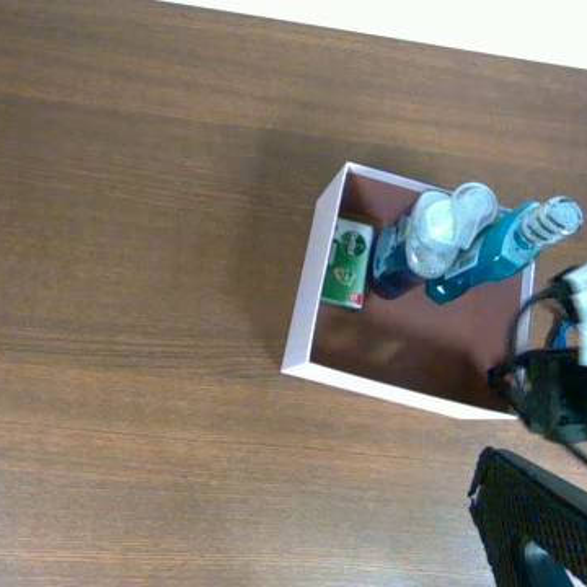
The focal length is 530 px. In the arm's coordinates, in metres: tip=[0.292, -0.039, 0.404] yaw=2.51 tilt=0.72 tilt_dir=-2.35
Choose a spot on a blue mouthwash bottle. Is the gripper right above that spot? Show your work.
Blue mouthwash bottle: at (532, 227)
Spot straight below the gripper: (170, 441)
Gap right in the image ≈ 0.274 m
Gap up in the image ≈ 0.166 m
Image right, in the arm's axes = (cos(yaw), sin(yaw)) = (cos(2.51), sin(2.51)) = (-0.807, 0.590)
Image up, in the arm's axes = (-sin(yaw), cos(yaw)) = (-0.590, -0.807)
Move = gap right × image right + gap up × image up = 0.274 × (-0.807, 0.590) + 0.166 × (-0.590, -0.807) = (-0.319, 0.028) m
Target = tip + move = (0.292, -0.039) + (-0.319, 0.028) = (-0.027, -0.011) m
Length of the move = √((-0.319)² + 0.028²) = 0.320 m
Lined up (within 0.02 m)? 0.320 ≥ 0.02, so no
